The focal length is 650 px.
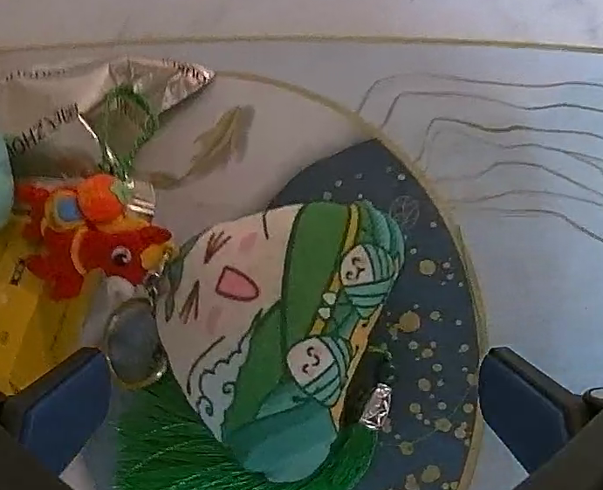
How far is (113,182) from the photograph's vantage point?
0.183m

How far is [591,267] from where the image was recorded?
0.194 meters

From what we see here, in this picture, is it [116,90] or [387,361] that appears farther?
[116,90]

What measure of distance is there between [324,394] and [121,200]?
3.08 inches

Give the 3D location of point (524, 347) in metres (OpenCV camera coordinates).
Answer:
(0.066, 0.031, 0.185)

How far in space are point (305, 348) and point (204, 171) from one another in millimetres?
100

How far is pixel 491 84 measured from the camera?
0.237 m

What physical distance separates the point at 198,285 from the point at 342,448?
57 millimetres

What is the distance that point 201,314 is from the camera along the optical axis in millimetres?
164

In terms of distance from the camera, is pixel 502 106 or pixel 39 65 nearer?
pixel 502 106

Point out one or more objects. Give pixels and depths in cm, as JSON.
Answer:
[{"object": "green tasselled pouch", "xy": [294, 318], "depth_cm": 15.9}, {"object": "red plush charm", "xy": [89, 244], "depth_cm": 17.5}]

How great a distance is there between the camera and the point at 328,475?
167 mm

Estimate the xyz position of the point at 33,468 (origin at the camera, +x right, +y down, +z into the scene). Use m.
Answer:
(-0.032, 0.027, 0.071)

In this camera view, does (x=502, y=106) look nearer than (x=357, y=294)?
No

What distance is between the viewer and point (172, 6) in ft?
0.944

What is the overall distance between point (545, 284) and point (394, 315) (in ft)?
0.161

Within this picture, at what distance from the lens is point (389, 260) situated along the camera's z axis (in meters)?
0.176

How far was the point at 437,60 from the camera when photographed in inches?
9.71
